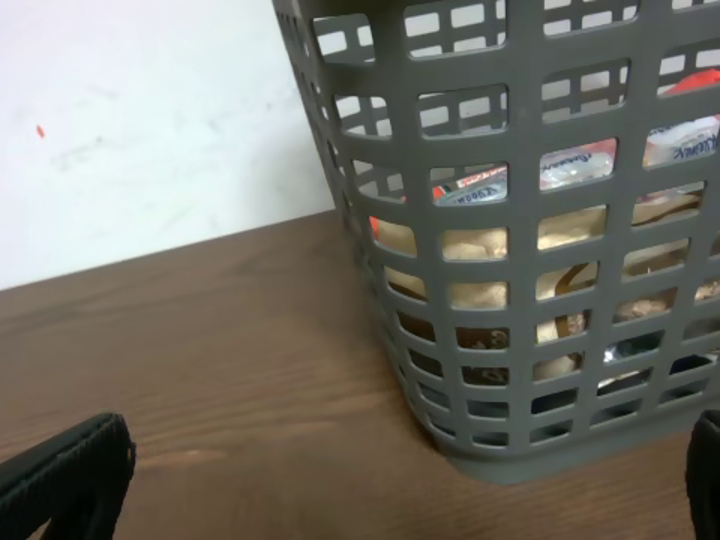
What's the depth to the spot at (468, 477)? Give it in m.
0.273m
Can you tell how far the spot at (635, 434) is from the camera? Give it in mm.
258mm
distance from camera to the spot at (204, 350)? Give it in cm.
41.7cm
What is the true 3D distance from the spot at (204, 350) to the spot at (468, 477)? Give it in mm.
247mm
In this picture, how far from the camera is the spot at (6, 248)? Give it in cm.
56.9cm
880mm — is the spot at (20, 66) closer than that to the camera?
yes
